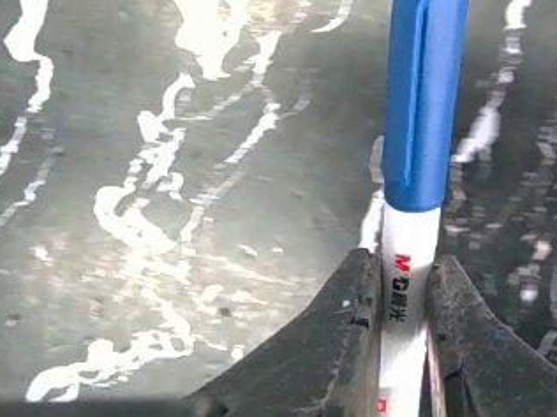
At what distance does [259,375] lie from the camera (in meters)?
0.088

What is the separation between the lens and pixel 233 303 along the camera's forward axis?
11.86 inches

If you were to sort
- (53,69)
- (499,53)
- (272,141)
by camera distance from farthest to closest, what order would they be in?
1. (499,53)
2. (272,141)
3. (53,69)

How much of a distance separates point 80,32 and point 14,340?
107mm

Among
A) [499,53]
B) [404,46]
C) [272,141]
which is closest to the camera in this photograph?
[404,46]

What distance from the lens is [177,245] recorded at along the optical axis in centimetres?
28.8

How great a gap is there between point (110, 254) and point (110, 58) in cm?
6.8

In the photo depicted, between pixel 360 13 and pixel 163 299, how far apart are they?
5.10 inches

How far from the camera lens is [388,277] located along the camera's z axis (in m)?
0.137

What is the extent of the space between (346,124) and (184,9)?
0.074m

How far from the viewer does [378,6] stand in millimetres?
287

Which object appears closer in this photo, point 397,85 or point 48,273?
point 397,85

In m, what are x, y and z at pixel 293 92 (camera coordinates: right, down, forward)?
(0.007, -0.043, 0.286)

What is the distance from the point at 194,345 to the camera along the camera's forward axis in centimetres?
30.0

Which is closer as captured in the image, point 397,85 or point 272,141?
point 397,85

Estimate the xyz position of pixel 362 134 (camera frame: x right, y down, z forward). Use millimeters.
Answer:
(34, -29, 299)

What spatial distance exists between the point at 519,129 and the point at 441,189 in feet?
0.686

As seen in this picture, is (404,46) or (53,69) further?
(53,69)

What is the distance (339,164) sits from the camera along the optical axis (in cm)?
29.9

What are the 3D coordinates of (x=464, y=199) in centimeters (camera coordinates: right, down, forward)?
(8.1, -0.4, 32.3)

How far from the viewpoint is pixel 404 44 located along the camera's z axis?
0.381 ft

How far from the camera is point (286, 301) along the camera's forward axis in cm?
30.8
